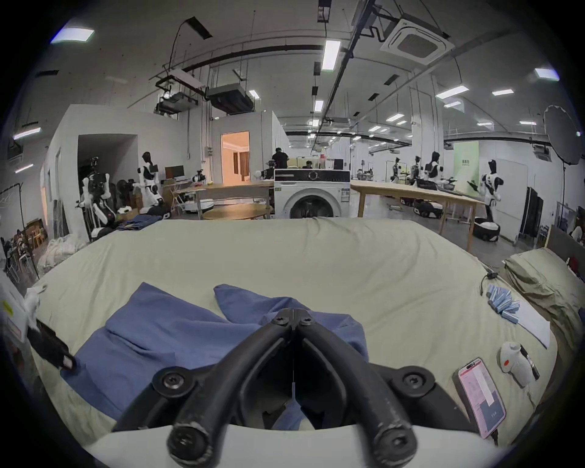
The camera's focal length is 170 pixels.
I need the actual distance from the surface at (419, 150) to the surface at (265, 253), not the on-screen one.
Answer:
Straight line: 685.8 cm.
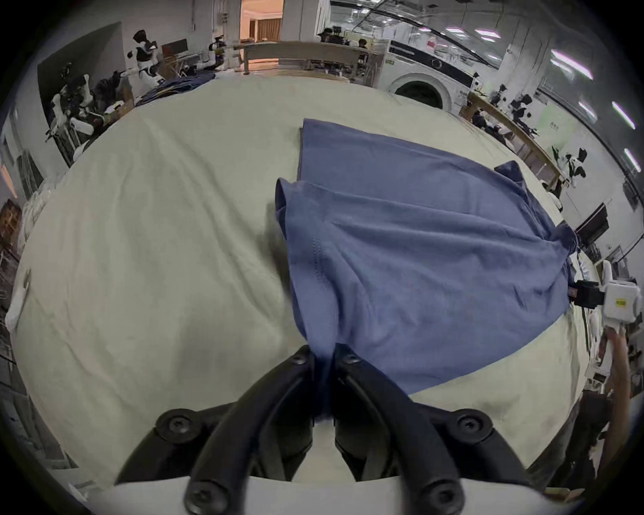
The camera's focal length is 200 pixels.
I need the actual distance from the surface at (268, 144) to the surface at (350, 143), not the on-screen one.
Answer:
Straight line: 11.1 cm.
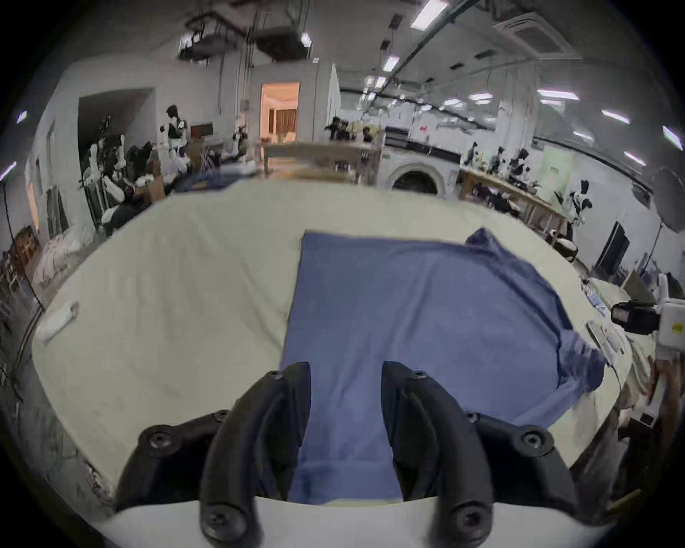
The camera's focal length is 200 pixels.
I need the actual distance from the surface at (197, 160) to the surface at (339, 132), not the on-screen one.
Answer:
Straight line: 317.4 cm.
